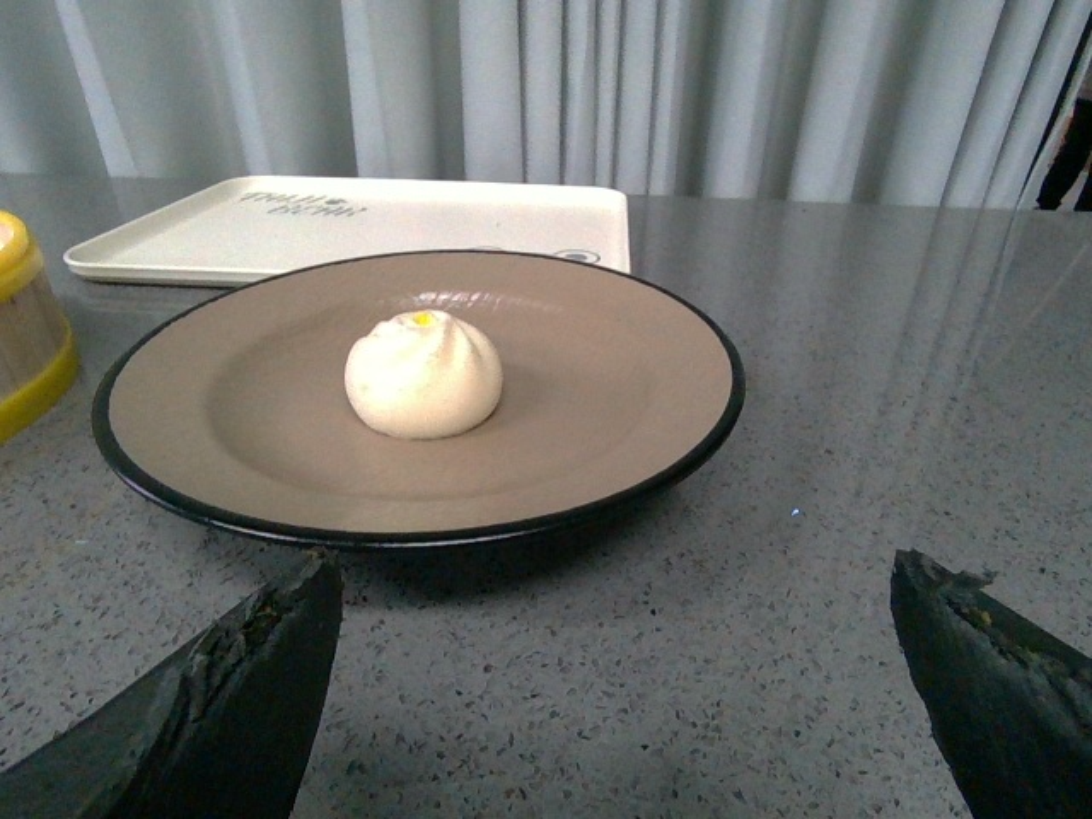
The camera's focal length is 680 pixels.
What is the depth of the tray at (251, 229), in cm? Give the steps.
Actual size ~ 40.5 cm
Opposite edges: (102, 234), (627, 218)
Size in pixels = sqrt((627 - 102)**2 + (234 - 218)**2) = 525 px
Distance = focal length * actual size / size in pixels = 680 * 40.5 / 525 = 52.5 cm
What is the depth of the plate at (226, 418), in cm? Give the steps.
Actual size ~ 20.9 cm
Opposite edges: (92, 419), (743, 379)
Size in pixels = sqrt((743 - 92)**2 + (419 - 379)**2) = 652 px
Distance = focal length * actual size / size in pixels = 680 * 20.9 / 652 = 21.8 cm
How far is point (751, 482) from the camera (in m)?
0.266
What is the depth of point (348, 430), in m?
0.266
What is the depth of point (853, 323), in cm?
41.1
